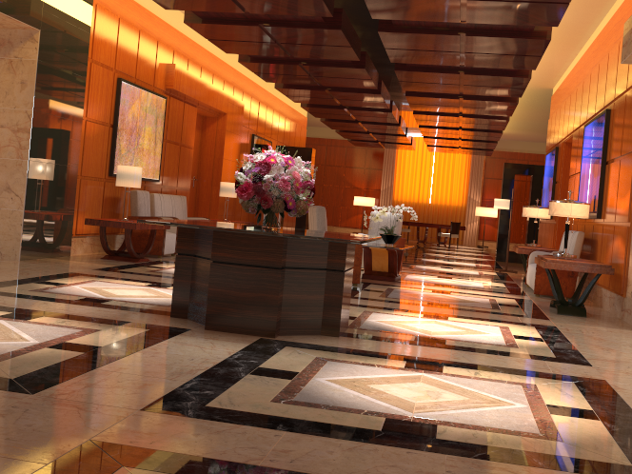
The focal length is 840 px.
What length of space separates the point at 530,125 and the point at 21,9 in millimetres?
20526

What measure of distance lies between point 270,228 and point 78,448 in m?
3.65

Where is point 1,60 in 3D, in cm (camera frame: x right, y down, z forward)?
(-375, -210, 987)

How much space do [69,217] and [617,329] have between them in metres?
6.83

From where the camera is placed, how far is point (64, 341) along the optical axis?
509 centimetres

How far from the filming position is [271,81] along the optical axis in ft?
52.7

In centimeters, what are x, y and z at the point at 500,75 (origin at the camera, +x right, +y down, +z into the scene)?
(293, -257, 1344)

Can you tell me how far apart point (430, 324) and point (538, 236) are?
41.9ft

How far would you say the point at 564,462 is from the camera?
351 centimetres

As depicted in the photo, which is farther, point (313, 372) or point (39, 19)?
point (39, 19)

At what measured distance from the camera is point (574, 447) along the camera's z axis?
148 inches

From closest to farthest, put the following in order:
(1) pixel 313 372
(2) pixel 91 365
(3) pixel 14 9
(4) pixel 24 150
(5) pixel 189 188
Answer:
(2) pixel 91 365 → (1) pixel 313 372 → (3) pixel 14 9 → (4) pixel 24 150 → (5) pixel 189 188

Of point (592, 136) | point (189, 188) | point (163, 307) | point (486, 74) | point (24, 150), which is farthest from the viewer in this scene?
point (189, 188)

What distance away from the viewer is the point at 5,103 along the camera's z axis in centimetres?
987

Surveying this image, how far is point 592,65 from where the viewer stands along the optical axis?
44.0ft

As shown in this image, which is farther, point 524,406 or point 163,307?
point 163,307

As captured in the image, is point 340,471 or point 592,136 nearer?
point 340,471

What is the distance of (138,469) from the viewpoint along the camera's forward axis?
2886 mm

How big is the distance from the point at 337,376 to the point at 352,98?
43.6 ft

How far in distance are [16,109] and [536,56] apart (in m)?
6.89

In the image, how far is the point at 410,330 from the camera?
702cm

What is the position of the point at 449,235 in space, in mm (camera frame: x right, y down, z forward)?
(4324, -55, 27490)

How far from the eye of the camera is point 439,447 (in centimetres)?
354
